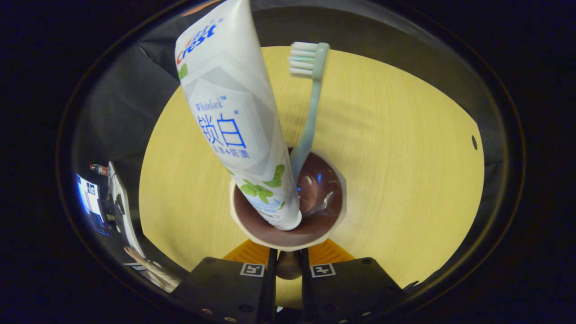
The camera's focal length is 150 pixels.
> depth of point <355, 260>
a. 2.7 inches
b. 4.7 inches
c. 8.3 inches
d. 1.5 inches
a
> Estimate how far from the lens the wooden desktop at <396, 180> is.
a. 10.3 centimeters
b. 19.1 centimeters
b
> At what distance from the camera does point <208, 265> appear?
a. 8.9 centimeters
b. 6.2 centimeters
b
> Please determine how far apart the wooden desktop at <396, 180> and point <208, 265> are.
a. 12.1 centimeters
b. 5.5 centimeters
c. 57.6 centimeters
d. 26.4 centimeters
d
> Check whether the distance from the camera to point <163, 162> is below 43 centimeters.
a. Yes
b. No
a
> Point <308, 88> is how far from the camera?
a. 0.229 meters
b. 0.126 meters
a
